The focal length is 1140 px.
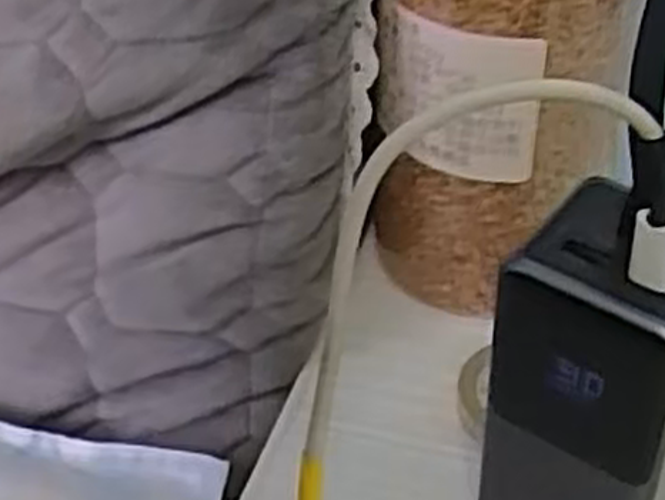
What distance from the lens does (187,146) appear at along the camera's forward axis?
402mm

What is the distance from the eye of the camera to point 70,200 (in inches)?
16.70

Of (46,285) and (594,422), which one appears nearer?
(594,422)

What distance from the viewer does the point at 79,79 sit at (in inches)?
14.89

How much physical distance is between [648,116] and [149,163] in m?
0.217

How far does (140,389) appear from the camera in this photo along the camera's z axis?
0.452 meters

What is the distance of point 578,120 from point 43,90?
181 mm

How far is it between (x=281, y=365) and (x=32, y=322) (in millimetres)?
101

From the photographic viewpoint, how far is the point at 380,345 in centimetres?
44.6

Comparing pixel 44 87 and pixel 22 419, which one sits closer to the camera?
pixel 44 87

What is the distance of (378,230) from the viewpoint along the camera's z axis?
47.2 centimetres

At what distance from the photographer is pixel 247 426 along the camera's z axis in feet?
1.473

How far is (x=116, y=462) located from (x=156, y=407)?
26 mm

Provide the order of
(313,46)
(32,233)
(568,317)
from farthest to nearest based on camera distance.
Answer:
1. (32,233)
2. (313,46)
3. (568,317)

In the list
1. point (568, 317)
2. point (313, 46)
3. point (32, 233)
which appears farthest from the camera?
point (32, 233)

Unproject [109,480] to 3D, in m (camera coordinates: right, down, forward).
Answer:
(-0.083, 0.086, 0.437)

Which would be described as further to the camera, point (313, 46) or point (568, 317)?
point (313, 46)

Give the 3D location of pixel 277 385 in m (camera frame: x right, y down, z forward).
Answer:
(-0.020, 0.051, 0.438)

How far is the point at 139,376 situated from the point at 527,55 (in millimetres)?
193

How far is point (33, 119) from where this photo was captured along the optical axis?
0.389 meters

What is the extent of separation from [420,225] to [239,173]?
80mm

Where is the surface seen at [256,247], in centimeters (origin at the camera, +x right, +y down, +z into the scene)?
(-2.7, -0.1, 41.2)

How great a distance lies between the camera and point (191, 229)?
0.416 metres
